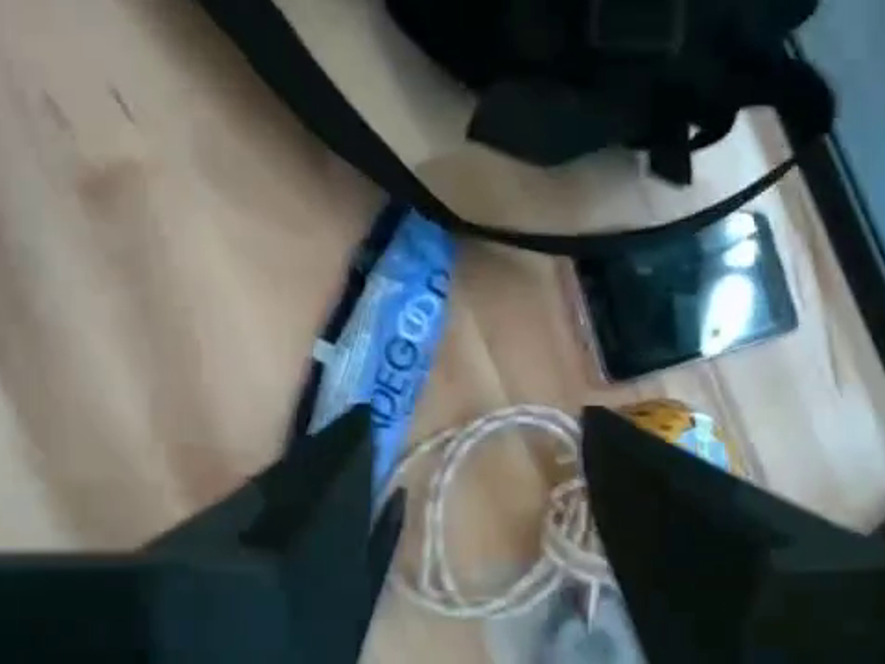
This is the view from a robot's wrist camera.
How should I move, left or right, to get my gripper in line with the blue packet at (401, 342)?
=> left
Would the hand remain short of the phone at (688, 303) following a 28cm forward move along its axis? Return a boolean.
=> false
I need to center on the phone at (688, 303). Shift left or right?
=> right
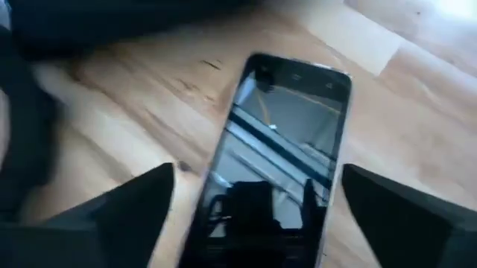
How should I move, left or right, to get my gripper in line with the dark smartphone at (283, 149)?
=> right
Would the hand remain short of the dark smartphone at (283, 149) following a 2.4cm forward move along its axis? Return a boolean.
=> true
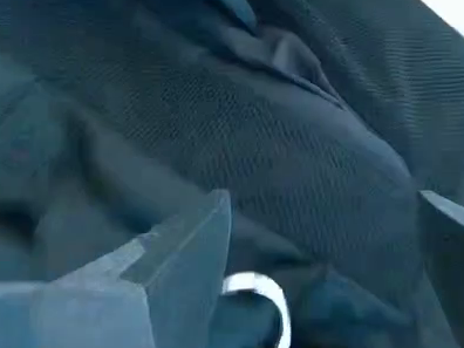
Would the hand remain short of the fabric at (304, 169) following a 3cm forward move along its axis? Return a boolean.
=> true
